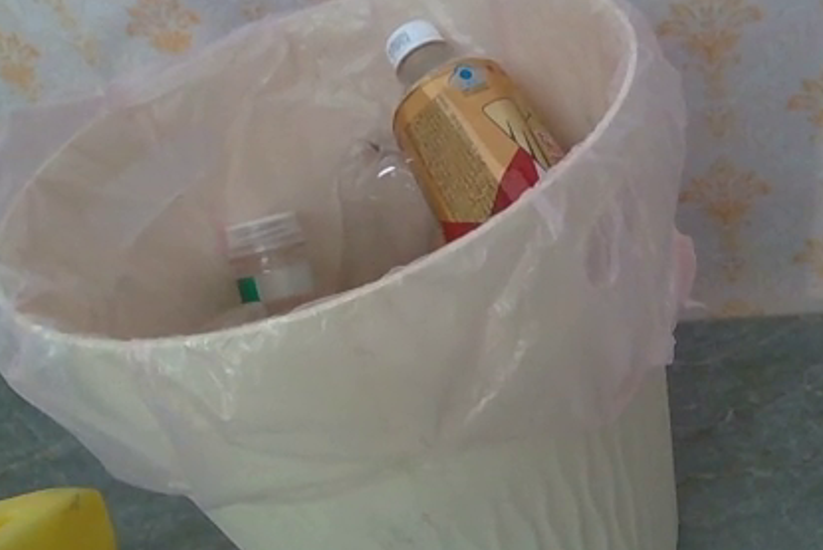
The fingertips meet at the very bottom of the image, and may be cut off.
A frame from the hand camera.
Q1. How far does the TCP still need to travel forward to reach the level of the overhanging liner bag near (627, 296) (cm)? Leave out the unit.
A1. 14.5

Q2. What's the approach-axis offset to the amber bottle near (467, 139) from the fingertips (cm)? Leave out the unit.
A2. 27.1

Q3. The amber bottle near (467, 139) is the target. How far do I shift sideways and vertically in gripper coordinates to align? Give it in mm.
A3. 13 to the left; 46 down

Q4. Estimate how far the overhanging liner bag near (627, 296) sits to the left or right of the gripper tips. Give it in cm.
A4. 4.2 to the right

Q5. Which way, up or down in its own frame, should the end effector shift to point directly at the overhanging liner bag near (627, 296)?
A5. down

